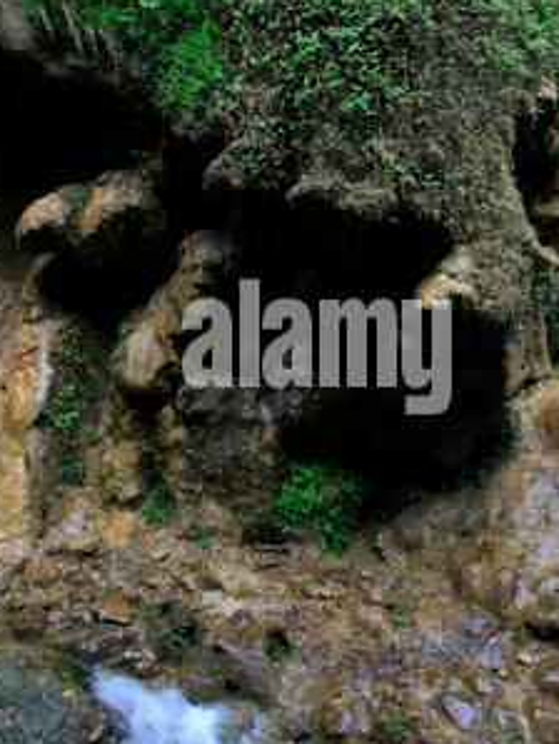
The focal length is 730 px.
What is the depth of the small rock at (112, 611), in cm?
557.8
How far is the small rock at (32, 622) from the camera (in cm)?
542.4
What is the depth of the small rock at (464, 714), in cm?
477.0
